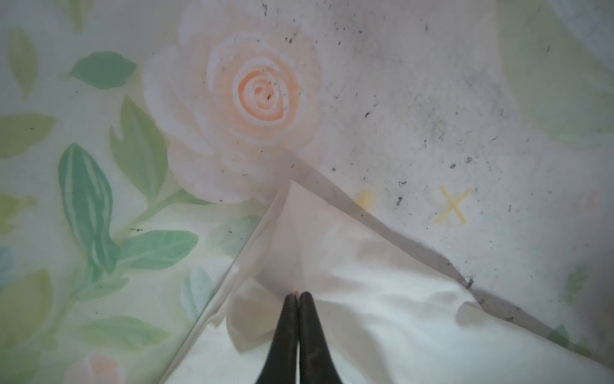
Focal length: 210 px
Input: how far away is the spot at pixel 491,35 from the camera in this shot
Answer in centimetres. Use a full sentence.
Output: From where the picture was taken, the spot at pixel 491,35 is about 12.8 cm away.
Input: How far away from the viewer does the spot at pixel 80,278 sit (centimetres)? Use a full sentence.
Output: The distance between the lens and the spot at pixel 80,278 is 11.8 cm.
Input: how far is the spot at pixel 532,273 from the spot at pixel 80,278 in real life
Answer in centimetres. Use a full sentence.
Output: Measured in 3D, the distance from the spot at pixel 80,278 to the spot at pixel 532,273 is 30.4 cm.
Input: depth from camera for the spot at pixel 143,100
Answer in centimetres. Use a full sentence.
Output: In camera coordinates, the spot at pixel 143,100 has a depth of 10.8 cm.
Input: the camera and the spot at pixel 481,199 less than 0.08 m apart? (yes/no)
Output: no
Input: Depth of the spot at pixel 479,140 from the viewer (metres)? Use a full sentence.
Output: The spot at pixel 479,140 appears at a camera distance of 0.139 m.
